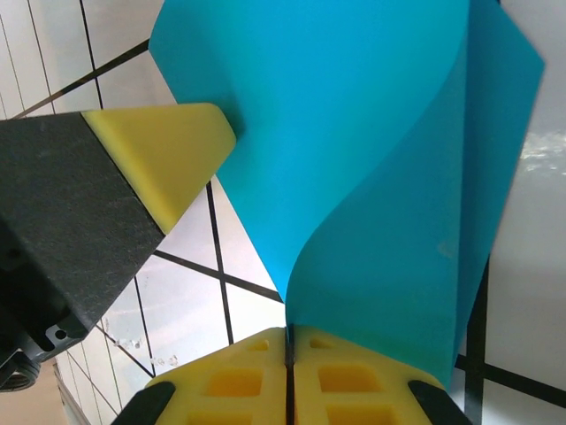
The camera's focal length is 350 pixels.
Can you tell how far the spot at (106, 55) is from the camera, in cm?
18.1 cm
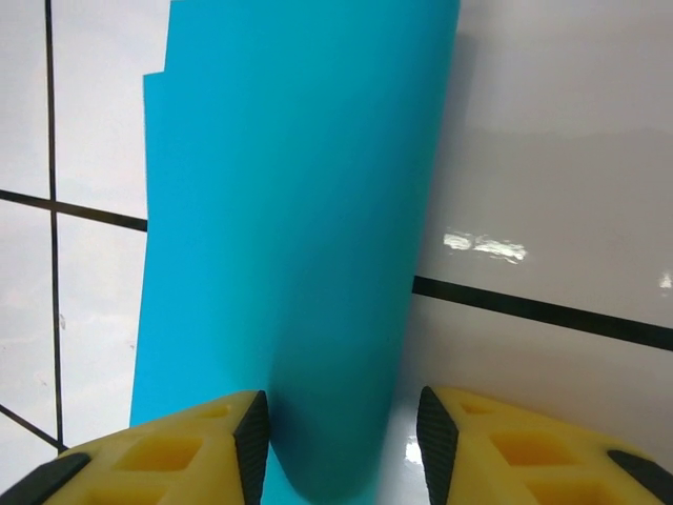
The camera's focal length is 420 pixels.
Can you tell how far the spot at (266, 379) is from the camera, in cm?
11.0 cm
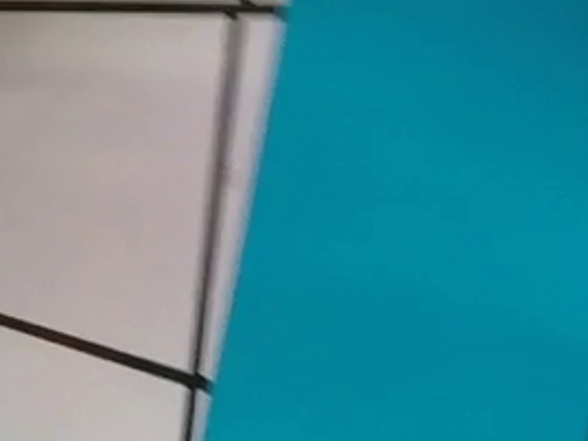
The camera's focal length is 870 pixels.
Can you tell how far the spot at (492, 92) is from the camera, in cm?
17.8 cm
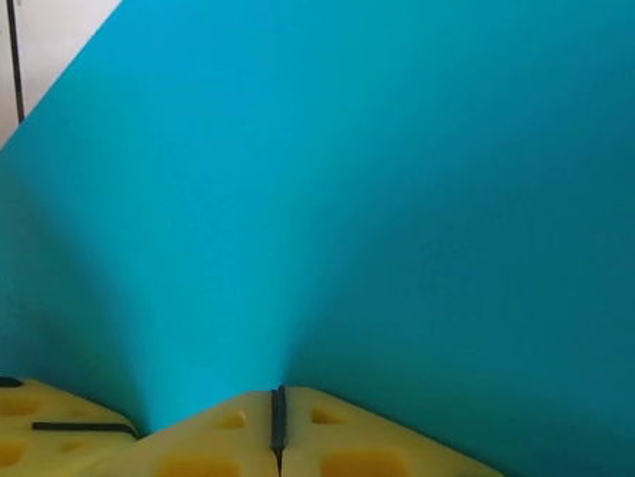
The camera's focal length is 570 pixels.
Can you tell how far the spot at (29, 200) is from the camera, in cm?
14.0 cm
